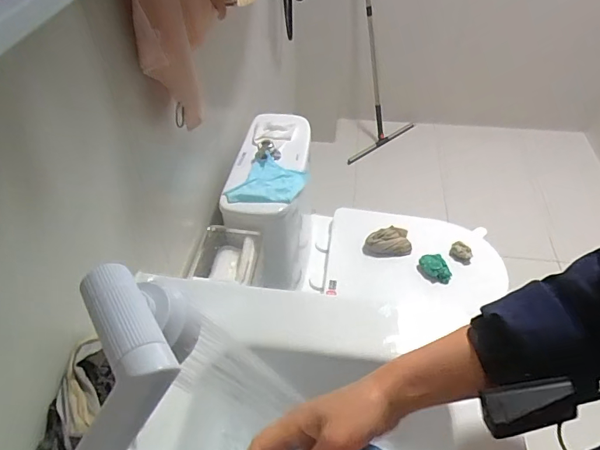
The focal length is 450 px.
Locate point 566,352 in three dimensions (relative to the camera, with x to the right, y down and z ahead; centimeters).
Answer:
(22.2, 10.6, 37.1)

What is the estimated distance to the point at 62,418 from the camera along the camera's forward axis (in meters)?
0.437

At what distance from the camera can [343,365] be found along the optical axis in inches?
21.45

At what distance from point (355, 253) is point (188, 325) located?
101.6 cm

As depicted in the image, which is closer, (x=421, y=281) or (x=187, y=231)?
(x=187, y=231)

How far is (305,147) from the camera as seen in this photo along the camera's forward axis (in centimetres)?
108.2

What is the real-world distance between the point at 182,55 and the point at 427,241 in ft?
3.009

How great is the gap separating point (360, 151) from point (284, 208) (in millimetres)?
1640

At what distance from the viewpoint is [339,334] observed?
1.845ft

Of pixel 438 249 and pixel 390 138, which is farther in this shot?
pixel 390 138

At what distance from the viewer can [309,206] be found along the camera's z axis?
7.210 ft

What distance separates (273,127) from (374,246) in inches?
17.04

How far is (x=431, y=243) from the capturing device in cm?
127.1

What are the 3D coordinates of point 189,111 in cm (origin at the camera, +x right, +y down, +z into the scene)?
(-16.1, -16.6, 64.7)

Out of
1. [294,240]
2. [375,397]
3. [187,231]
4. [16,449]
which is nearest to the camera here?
[375,397]

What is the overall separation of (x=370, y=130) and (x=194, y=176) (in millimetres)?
1944

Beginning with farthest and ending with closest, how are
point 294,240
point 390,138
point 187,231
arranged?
point 390,138
point 294,240
point 187,231

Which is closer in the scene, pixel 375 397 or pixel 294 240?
pixel 375 397

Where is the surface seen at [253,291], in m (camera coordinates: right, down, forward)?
(-0.062, 0.090, 0.604)

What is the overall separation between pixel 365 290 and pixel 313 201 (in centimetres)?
105.7

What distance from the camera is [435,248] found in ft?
4.147

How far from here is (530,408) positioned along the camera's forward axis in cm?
34.2

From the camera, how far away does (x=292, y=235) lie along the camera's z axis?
1.352m
